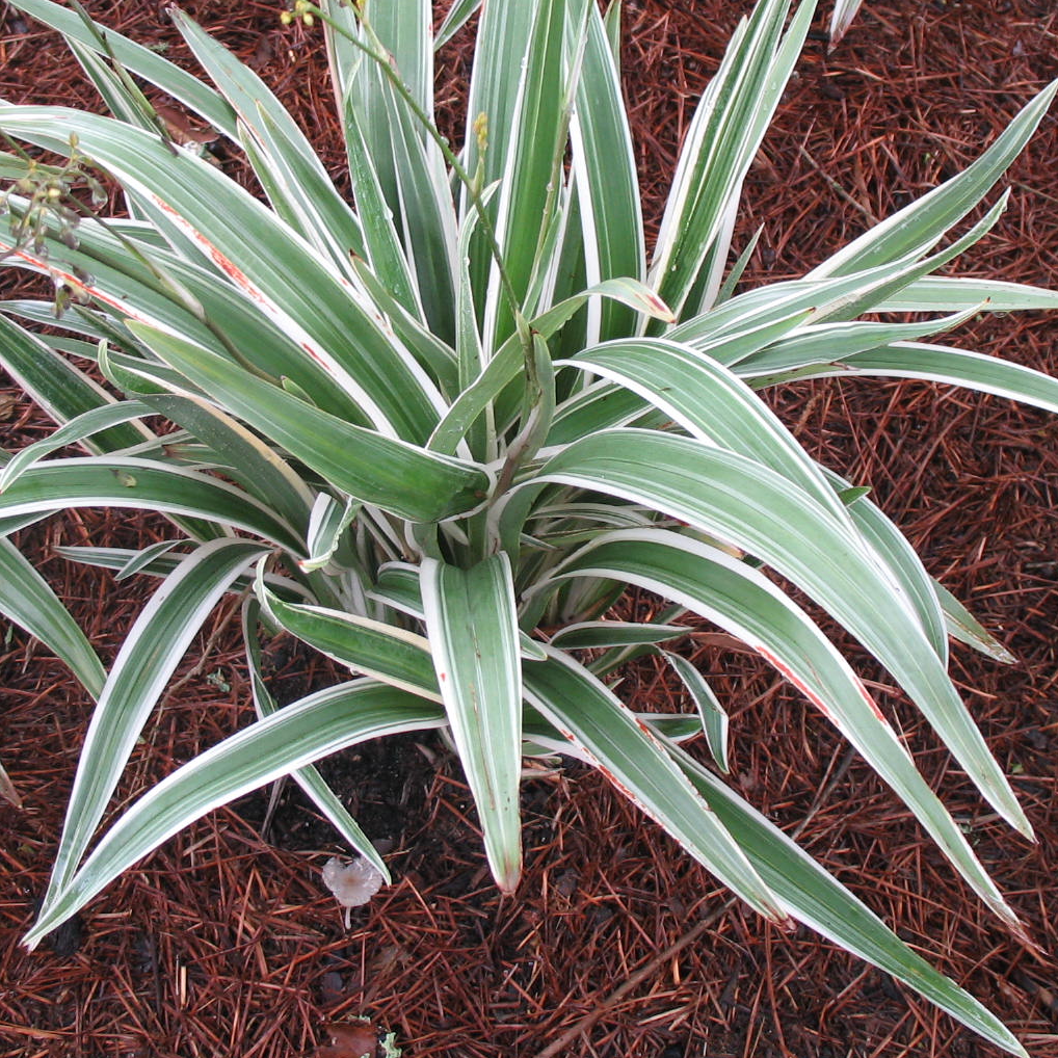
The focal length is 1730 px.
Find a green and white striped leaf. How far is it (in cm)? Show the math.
Location: (238, 779)
Edges: (25, 936), (391, 689)
Size in pixels = √((391 - 25)² + (936 - 689)²) = 442 px
Real size ≈ 20.8 cm
Distance from the camera = focal length × real size / size in pixels = 1730 × 20.8 / 442 = 81.4 cm
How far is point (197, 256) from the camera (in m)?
0.872
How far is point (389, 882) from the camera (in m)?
1.018
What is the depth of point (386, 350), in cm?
84.1
